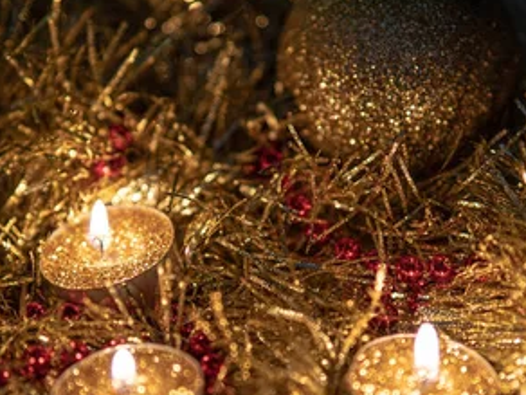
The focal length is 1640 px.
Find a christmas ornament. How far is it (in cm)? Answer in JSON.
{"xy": [399, 55], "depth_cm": 48.4}
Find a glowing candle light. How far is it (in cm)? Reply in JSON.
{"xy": [422, 381], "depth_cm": 41.3}
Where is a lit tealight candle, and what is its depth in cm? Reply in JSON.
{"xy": [128, 390], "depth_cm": 42.5}
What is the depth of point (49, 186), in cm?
51.7
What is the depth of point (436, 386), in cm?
41.6
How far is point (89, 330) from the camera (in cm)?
46.1
